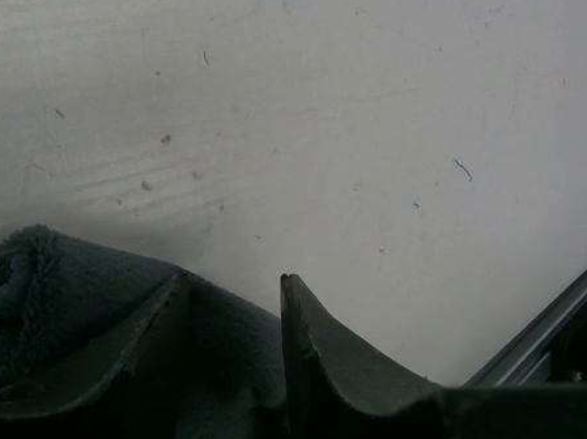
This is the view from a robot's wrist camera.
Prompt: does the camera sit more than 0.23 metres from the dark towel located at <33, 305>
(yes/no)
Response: No

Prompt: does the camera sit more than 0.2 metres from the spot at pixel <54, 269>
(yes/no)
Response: No

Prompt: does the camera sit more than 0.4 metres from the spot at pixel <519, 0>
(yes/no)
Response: No

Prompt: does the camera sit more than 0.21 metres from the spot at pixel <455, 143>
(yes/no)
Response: Yes

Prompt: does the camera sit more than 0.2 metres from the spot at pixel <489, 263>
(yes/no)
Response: Yes

